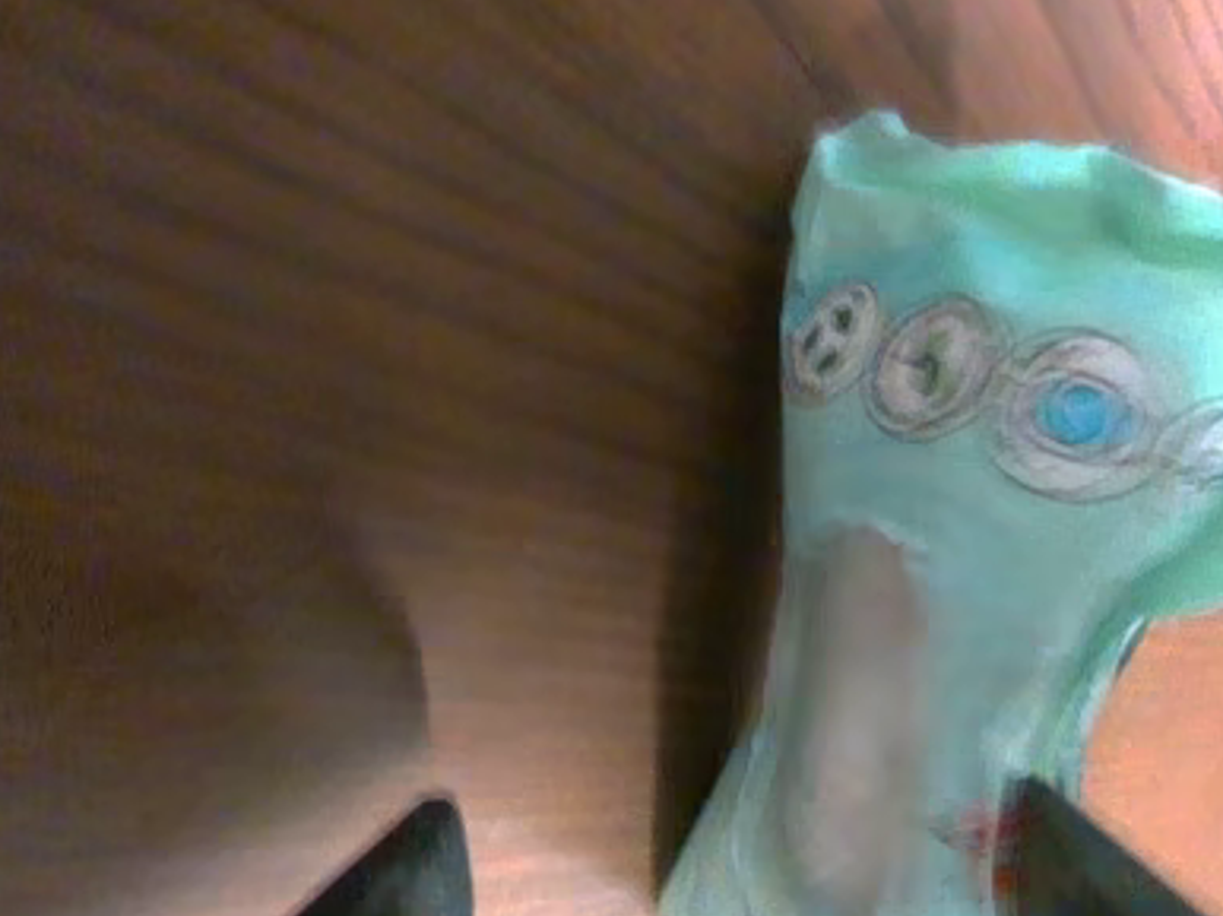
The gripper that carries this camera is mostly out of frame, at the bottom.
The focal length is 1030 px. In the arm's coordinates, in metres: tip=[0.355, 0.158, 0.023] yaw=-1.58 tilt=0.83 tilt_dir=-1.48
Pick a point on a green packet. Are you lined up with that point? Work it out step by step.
Green packet: pixel (1129, 416)
Where the gripper would land if it went straight down: (506, 745)
Offset right in the image ≈ 0.040 m
Offset up in the image ≈ 0.039 m
Image right, in the arm's axes = (cos(yaw), sin(yaw)) = (cos(-1.58), sin(-1.58)) = (-0.009, -1.000)
Image up, in the arm's axes = (-sin(yaw), cos(yaw)) = (1.000, -0.009)
Move = offset right * image right + offset up * image up = 0.040 * (-0.009, -1.000) + 0.039 * (1.000, -0.009) = (0.039, -0.040) m
New position = tip + move = (0.355, 0.158) + (0.039, -0.040) = (0.394, 0.118) m
Length of the move = sqrt(0.039^2 + (-0.040)^2) = 0.056 m
Lined up (within 0.02 m)? 0.056 >= 0.02, so no
